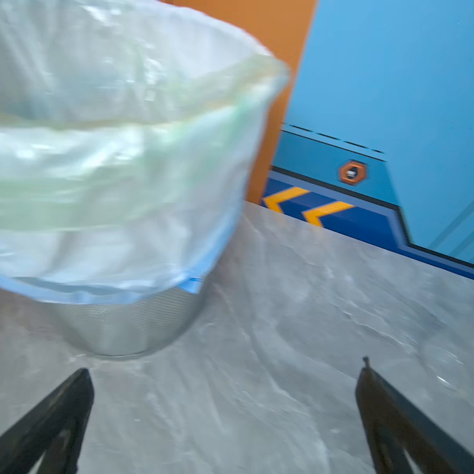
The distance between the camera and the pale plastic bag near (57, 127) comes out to 98 millimetres.
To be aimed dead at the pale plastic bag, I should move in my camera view up.
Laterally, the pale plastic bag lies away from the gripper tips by 63 millimetres left.
